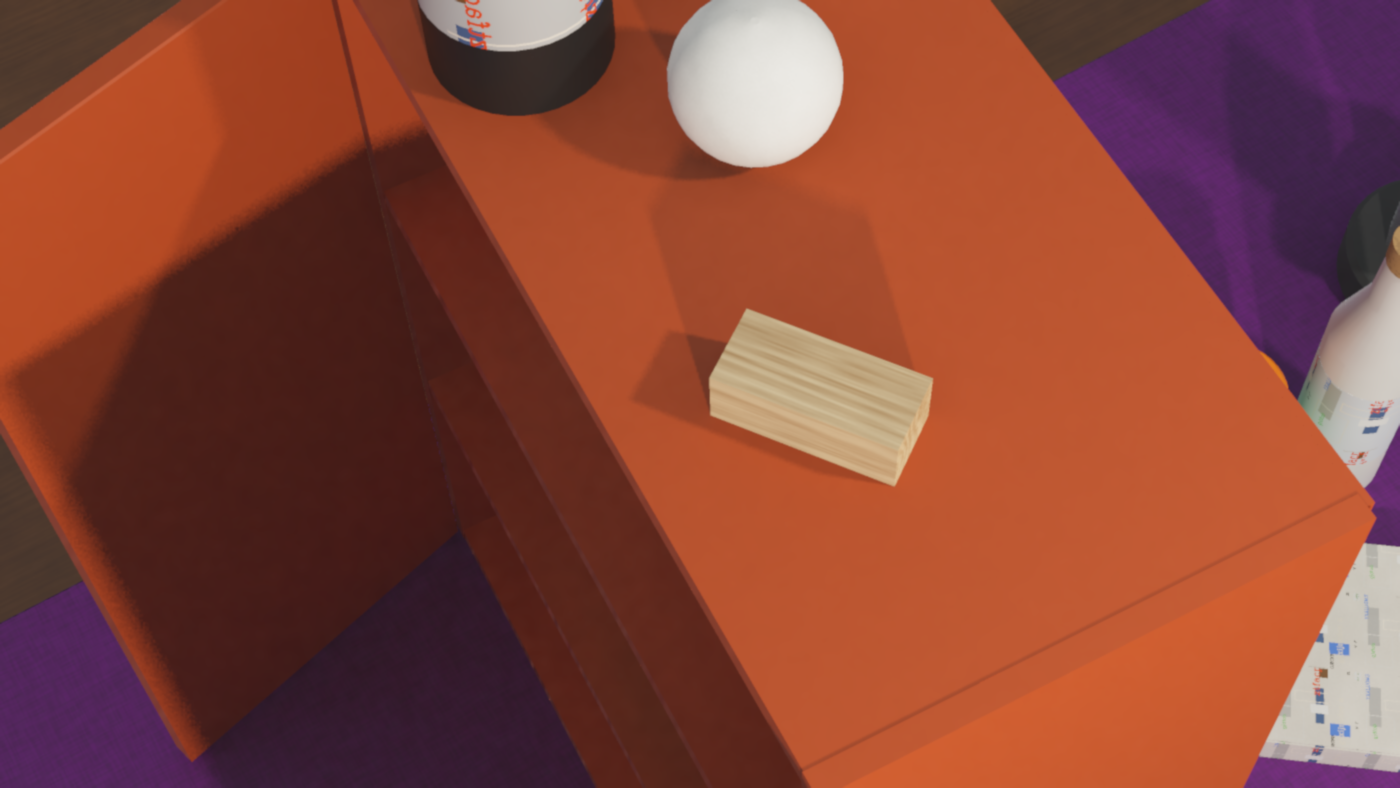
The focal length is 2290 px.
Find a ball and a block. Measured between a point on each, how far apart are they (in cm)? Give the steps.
Ball: at (755, 80), depth ≈ 83.6 cm
Block: at (820, 396), depth ≈ 80.5 cm
Gap in the image plane ≈ 11.7 cm
Depth gap = 83.6 − 80.5 = 3.1 cm
Total distance = √(gap in the image plane² + depth gap²) = √(11.7² + 3.1²) = 12.1 cm
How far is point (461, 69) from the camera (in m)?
0.889
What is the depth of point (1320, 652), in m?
1.338
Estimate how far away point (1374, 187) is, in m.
1.537
